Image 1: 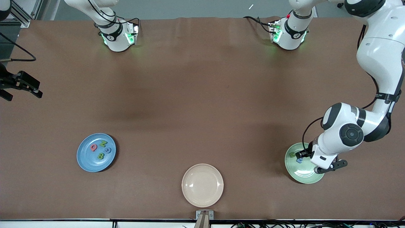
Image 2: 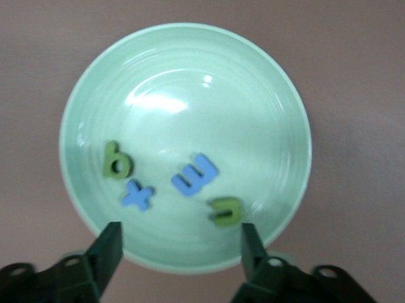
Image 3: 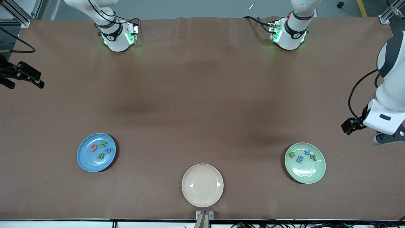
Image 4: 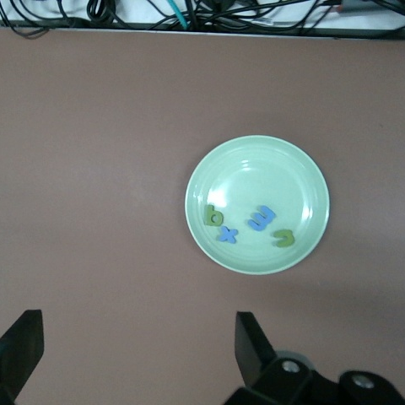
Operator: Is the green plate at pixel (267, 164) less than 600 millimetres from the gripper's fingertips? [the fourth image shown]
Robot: Yes
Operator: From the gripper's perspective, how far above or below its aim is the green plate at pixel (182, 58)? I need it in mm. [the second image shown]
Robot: Roughly 127 millimetres up.
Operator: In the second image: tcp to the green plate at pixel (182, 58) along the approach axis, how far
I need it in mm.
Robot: About 65 millimetres.
